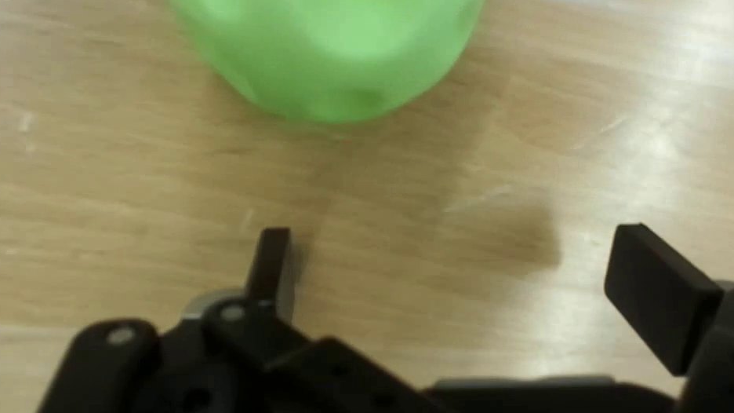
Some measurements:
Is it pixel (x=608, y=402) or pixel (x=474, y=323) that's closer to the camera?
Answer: pixel (x=608, y=402)
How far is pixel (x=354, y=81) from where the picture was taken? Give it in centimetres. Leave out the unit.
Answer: 12.8
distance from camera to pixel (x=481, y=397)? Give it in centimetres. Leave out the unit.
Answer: 8.8
